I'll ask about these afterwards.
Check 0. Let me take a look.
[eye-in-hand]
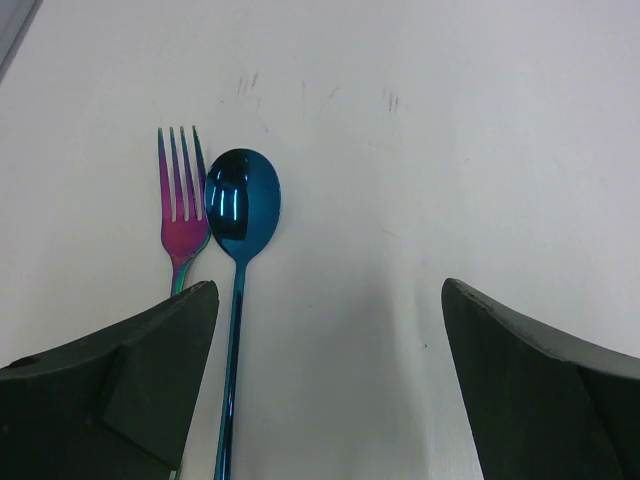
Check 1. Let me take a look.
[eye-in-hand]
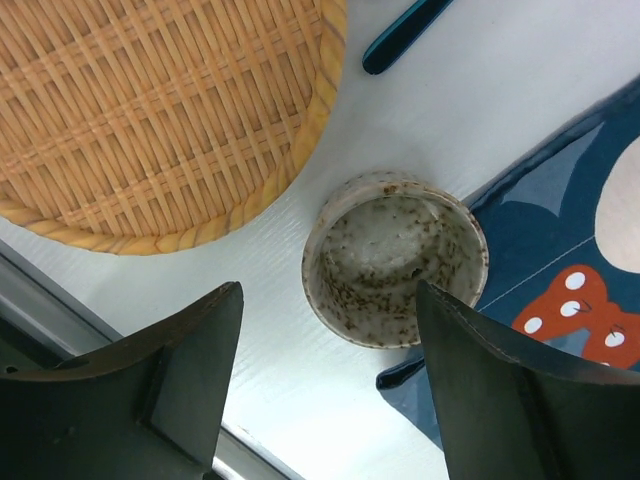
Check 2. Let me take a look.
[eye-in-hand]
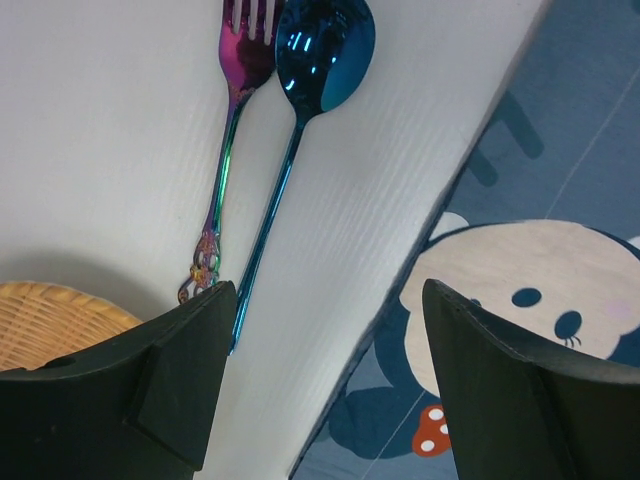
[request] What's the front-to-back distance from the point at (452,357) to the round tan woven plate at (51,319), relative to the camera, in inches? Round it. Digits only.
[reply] 4
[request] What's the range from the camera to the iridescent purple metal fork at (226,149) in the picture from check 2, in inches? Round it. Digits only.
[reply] 7
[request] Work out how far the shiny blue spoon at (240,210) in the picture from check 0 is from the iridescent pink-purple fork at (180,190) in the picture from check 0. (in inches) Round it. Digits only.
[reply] 2
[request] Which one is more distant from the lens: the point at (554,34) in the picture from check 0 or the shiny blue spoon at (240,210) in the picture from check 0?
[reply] point at (554,34) in the picture from check 0
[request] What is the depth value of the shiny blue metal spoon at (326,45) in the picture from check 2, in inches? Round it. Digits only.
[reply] 6
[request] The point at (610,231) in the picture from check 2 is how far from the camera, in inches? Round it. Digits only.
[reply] 8
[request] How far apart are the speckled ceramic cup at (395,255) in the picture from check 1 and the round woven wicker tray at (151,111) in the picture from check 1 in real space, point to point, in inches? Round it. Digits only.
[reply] 5
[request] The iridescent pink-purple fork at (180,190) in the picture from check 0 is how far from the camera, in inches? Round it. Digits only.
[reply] 8
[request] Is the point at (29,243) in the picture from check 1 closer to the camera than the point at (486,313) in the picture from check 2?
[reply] No
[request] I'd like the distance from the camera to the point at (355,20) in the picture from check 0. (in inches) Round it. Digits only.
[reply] 11
